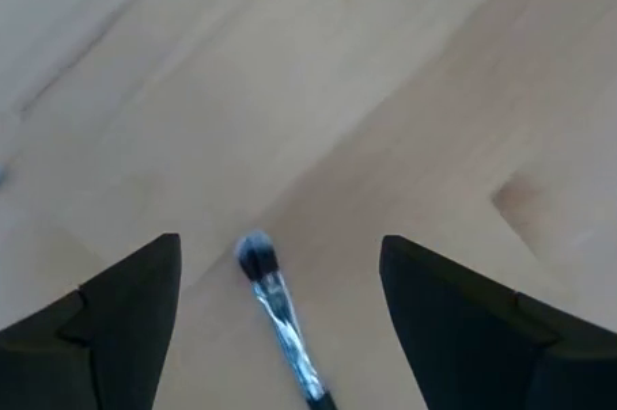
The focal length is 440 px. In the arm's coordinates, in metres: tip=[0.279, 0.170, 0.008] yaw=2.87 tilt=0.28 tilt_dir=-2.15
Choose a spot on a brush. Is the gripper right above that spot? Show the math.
Brush: at (280, 311)
Spot straight below the gripper: (273, 234)
Offset right in the image ≈ 0.002 m
Offset up in the image ≈ -0.023 m
Image right, in the arm's axes = (cos(yaw), sin(yaw)) = (cos(2.87), sin(2.87)) = (-0.963, 0.268)
Image up, in the arm's axes = (-sin(yaw), cos(yaw)) = (-0.268, -0.963)
Move = offset right · image right + offset up · image up = 0.002 · (-0.963, 0.268) + (-0.023) · (-0.268, -0.963) = (0.004, 0.023) m
Target = tip + move = (0.279, 0.170) + (0.004, 0.023) = (0.283, 0.193) m
Length of the move = √(0.004² + 0.023²) = 0.023 m
Lined up (within 0.02 m)? 0.023 ≥ 0.02, so no
